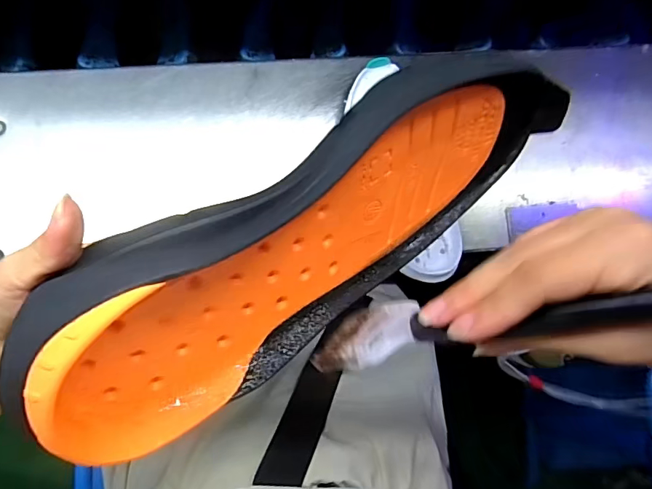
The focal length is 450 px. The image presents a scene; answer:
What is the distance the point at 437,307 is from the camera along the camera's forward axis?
208 millimetres

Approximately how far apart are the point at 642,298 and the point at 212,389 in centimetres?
19.3

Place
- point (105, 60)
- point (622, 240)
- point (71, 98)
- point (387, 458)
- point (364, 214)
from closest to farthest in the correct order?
point (622, 240), point (364, 214), point (387, 458), point (71, 98), point (105, 60)

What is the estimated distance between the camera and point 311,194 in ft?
0.69

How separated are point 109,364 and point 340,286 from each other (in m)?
0.13

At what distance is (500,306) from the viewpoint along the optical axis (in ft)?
0.62

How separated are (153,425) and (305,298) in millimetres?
101

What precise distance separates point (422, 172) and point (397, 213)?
0.03m

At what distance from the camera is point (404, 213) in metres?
0.29

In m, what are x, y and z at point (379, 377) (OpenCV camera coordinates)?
(0.046, 0.117, 0.405)

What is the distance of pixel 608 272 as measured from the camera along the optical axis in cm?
17.2

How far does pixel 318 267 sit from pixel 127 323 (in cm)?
10.5

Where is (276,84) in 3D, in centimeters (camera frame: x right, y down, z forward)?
(-5.5, -17.8, 49.8)

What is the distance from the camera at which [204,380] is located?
0.779 ft

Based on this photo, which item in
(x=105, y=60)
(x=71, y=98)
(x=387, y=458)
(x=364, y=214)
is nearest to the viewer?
(x=364, y=214)

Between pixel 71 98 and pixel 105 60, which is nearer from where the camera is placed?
pixel 71 98

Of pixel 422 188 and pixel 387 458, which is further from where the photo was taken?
pixel 387 458

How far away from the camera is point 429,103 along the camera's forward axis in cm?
24.0

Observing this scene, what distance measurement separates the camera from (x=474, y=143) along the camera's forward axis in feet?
0.93

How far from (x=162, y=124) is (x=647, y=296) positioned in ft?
1.49

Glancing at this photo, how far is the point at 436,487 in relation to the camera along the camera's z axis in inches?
13.87

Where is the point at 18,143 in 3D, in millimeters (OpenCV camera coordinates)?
(-323, -106, 457)

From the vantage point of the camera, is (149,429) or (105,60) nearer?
(149,429)
